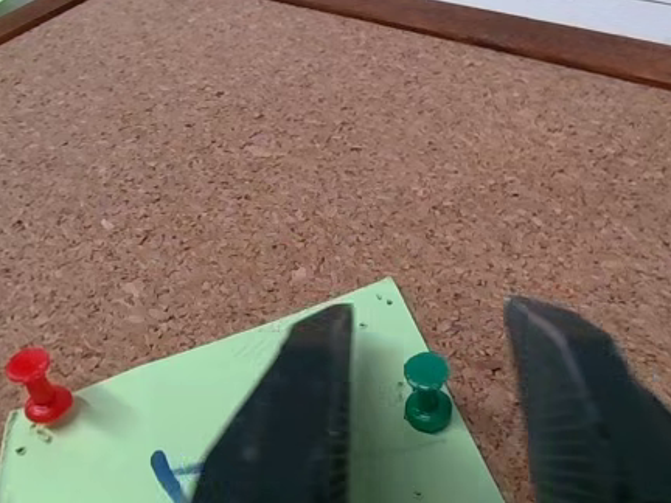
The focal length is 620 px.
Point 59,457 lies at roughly 0.10m from the camera.
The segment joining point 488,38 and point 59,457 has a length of 0.15m.
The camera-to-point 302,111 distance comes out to 0.17m.
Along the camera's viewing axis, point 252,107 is 0.17m out.
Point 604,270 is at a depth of 0.11m.
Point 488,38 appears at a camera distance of 0.18m.
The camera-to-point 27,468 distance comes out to 0.10m.
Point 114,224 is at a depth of 0.15m.
